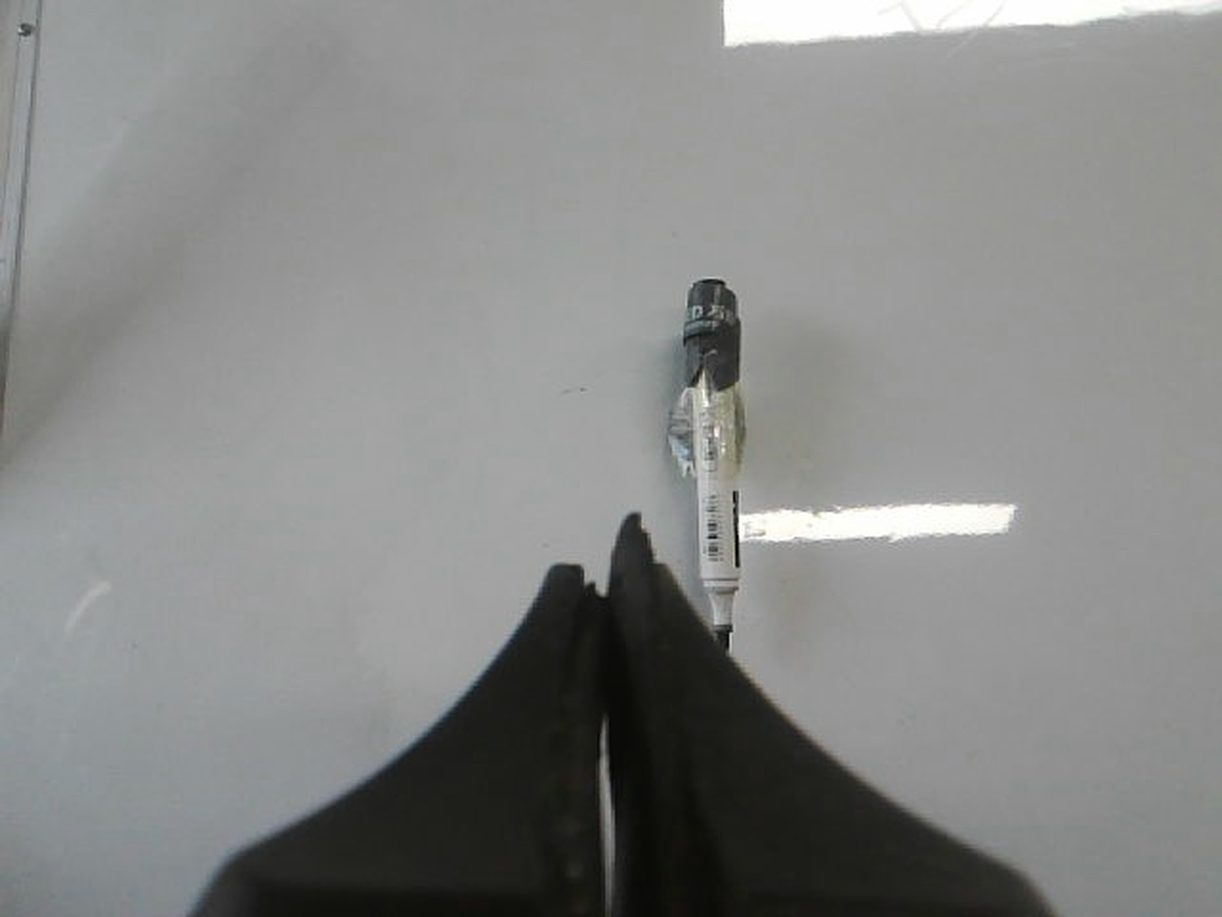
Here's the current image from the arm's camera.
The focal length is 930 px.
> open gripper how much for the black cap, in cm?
2.0
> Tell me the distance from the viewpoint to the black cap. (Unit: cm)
34.1
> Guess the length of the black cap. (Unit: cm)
3.5
